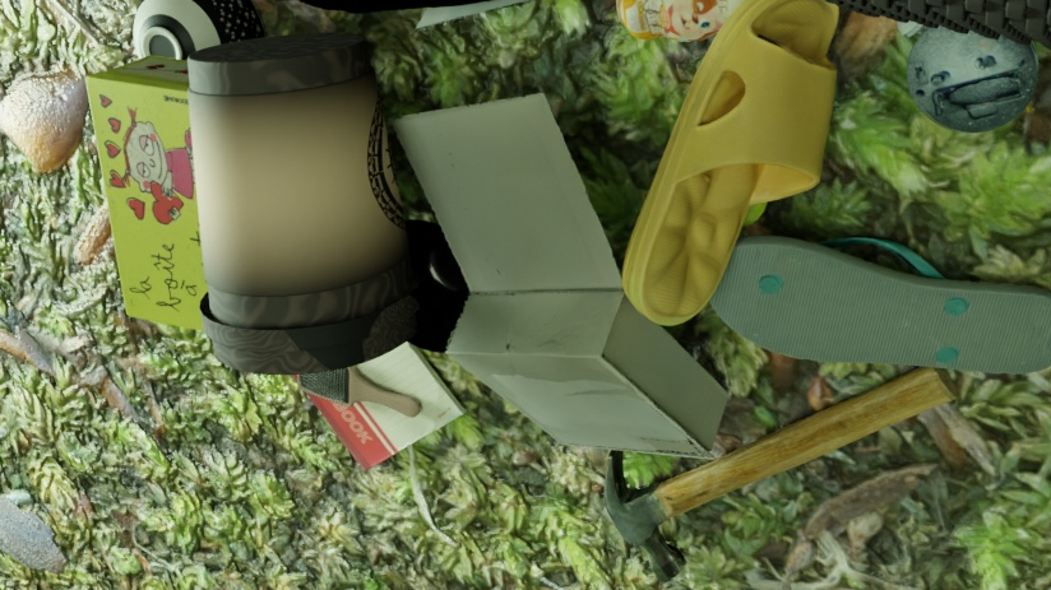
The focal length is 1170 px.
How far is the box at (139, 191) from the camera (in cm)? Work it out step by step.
Edges: (136, 59), (160, 324)
Physical span ≈ 22.3 cm
Span in pixels = sqrt((160 - 136)^2 + (324 - 59)^2) = 266 px
Distance from the camera = focal length * physical span / span in pixels = 1170 * 22.3 / 266 = 98.1 cm
